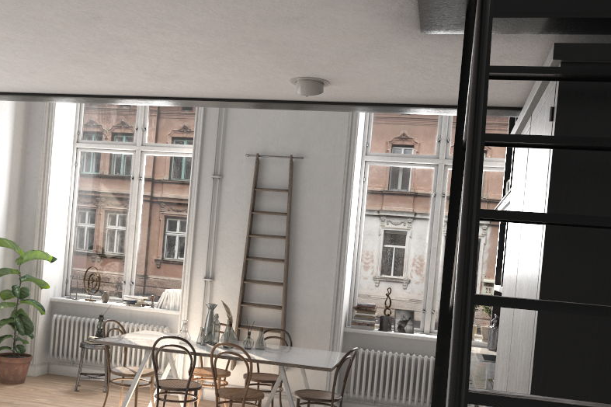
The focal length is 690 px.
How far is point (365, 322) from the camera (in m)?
7.70
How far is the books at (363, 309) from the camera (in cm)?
772.0
